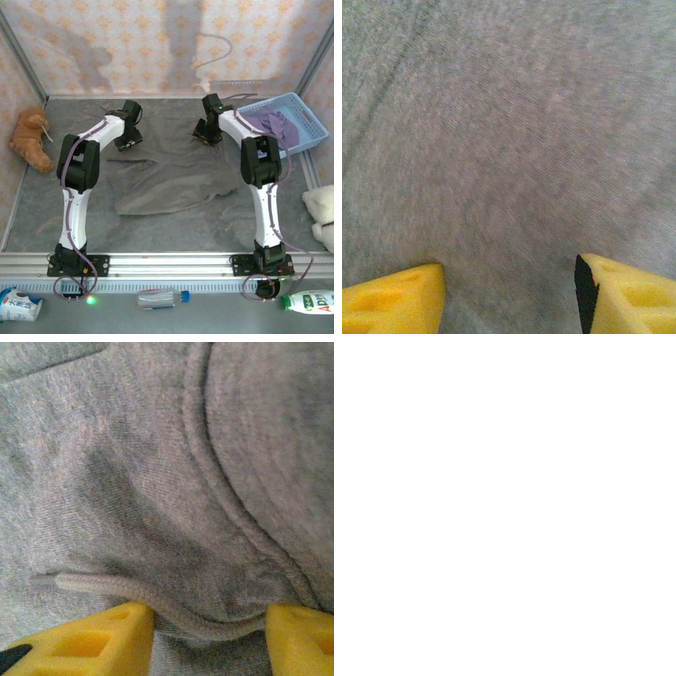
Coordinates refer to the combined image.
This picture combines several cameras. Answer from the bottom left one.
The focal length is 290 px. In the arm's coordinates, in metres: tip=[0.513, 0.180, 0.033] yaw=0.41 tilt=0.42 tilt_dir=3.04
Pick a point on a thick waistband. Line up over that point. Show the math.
Thick waistband: pixel (196, 416)
Spot straight below the gripper: (217, 604)
Gap right in the picture: about -0.006 m
Gap up in the picture: about 0.061 m
Picture right, in the arm's axes = (cos(yaw), sin(yaw)) = (cos(0.41), sin(0.41)) = (0.917, 0.399)
Picture up, in the arm's axes = (-sin(yaw), cos(yaw)) = (-0.399, 0.917)
Move = gap right * picture right + gap up * picture up = -0.006 * (0.917, 0.399) + 0.061 * (-0.399, 0.917) = (-0.030, 0.054) m
New position = tip + move = (0.513, 0.180) + (-0.030, 0.054) = (0.483, 0.234) m
Distance to move = sqrt((-0.030)^2 + 0.054^2) = 0.062 m
Lined up before the move (within 0.02 m)? 0.062 >= 0.02, so no
